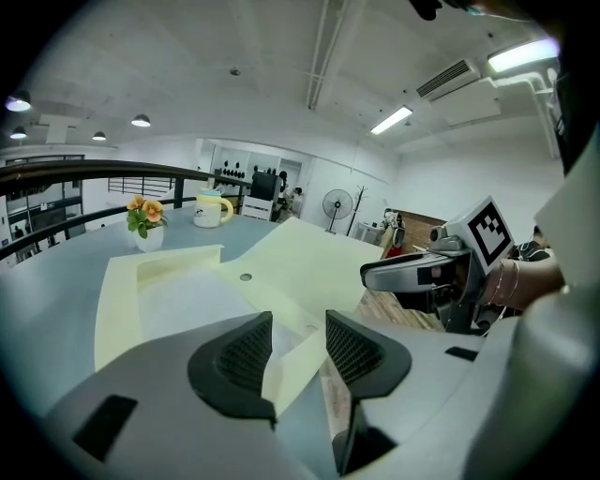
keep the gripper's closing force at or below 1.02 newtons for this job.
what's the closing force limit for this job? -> 1.02 newtons
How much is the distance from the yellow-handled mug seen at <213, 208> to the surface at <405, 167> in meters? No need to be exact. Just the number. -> 4.8
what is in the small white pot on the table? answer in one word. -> flowers
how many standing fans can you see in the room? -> there is one standing fan.
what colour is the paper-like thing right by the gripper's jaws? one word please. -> yellow
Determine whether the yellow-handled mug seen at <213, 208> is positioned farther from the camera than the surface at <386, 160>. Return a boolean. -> False
